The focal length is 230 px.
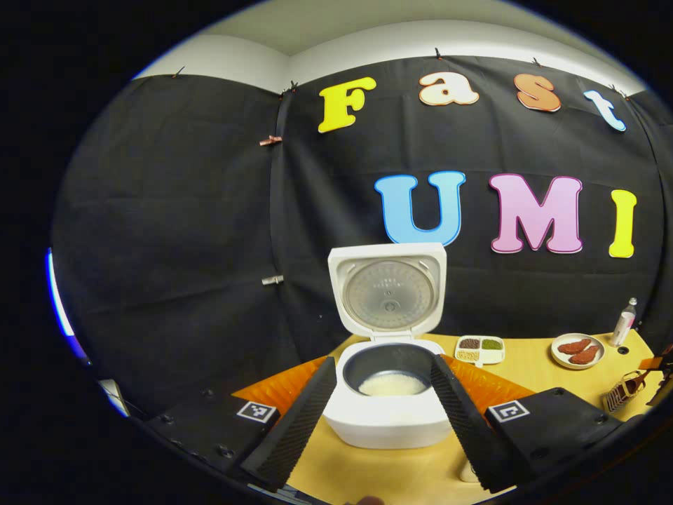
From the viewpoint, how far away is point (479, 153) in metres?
0.574

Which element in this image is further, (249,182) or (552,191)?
(249,182)

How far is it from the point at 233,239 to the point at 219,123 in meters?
0.598

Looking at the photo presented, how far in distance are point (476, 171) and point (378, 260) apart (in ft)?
1.723

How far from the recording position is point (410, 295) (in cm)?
44.5

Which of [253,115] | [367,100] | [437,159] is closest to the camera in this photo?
[437,159]

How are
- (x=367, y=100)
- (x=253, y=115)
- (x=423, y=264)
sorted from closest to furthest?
(x=423, y=264)
(x=367, y=100)
(x=253, y=115)

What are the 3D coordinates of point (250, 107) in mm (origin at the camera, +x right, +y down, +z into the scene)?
(-473, -798, 829)

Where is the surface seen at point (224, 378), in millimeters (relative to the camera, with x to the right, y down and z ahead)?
(-515, 591, 730)

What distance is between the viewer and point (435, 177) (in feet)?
2.213

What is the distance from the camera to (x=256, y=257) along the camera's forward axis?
0.945 metres

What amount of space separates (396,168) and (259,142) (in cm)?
67.0

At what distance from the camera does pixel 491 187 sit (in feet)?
1.899

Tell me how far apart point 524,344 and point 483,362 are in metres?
0.195

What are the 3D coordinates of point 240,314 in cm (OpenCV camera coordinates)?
(-41.6, 28.9, 86.0)

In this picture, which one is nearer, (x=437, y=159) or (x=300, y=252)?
(x=437, y=159)

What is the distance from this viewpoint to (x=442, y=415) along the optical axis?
0.656ft

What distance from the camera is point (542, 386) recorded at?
0.901 feet

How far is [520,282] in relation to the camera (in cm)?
56.7

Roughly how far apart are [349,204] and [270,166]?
0.462 metres

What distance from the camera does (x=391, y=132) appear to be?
728mm

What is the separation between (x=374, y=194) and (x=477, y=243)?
42.6 centimetres
